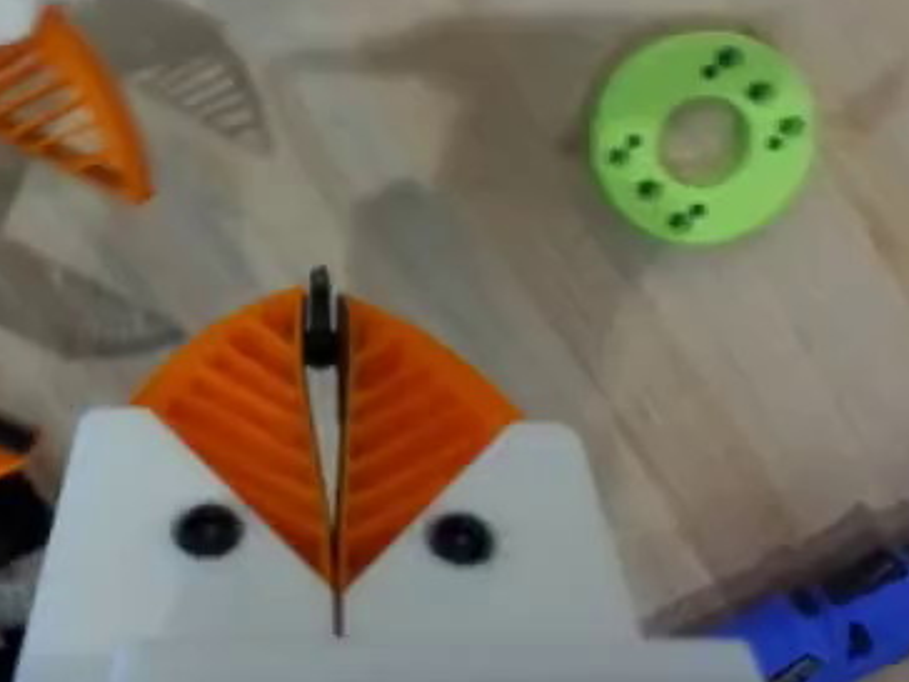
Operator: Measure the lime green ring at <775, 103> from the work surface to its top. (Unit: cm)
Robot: approx. 2.1cm
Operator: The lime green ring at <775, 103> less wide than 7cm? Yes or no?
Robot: no
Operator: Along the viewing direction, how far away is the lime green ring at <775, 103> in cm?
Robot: approx. 37.0cm
